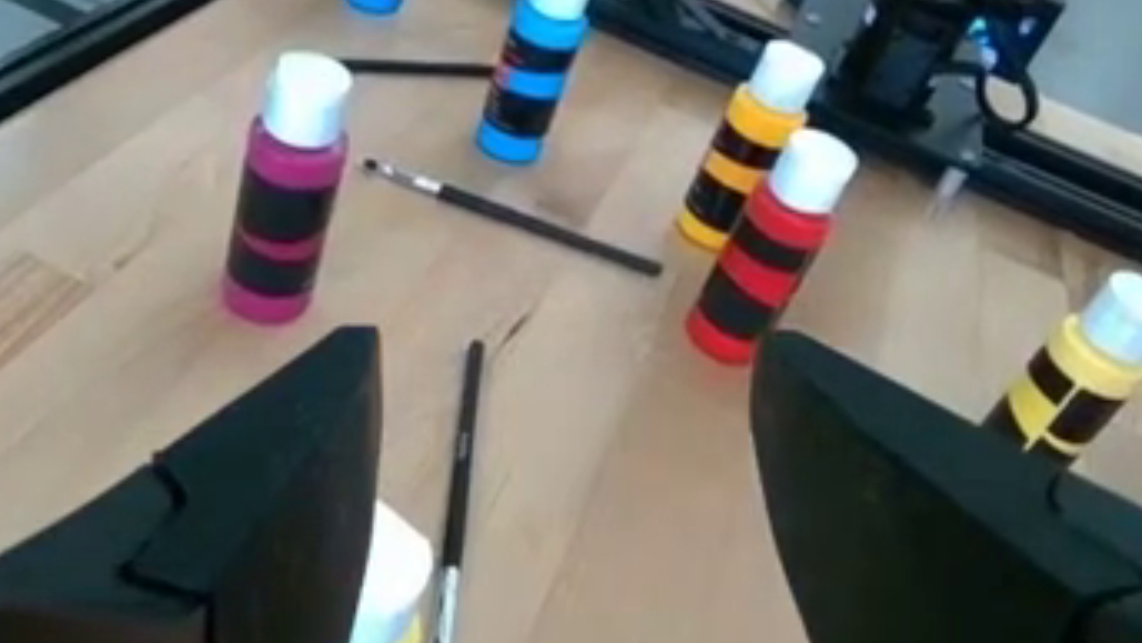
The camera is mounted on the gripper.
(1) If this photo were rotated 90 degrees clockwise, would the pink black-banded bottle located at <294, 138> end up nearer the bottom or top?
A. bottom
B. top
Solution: B
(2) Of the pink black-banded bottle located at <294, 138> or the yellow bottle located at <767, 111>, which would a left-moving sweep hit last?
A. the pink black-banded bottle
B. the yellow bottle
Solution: A
